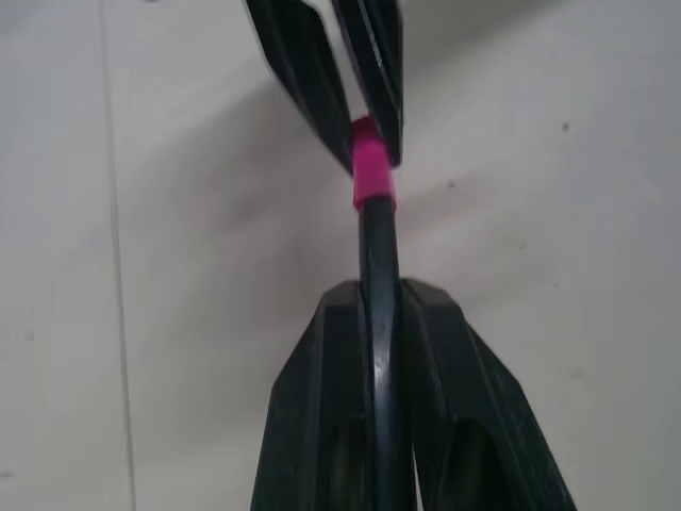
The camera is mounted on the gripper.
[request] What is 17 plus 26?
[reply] 43
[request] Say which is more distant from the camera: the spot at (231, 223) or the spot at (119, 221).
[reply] the spot at (119, 221)
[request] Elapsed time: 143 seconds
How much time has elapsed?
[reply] 143 seconds
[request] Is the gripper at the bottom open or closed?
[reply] closed around the dark rod
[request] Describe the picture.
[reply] Dark gripper fingers hold a thin black rod with a bright pink section, while another pair of dark fingers touches its pink end, above a pale, speckled surface.
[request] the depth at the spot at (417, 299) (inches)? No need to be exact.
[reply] 3 inches
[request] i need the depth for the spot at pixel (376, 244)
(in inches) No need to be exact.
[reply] 4 inches
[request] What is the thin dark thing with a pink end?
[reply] a slender rod, perhaps a pen or cable
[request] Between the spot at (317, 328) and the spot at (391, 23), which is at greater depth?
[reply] the spot at (391, 23)
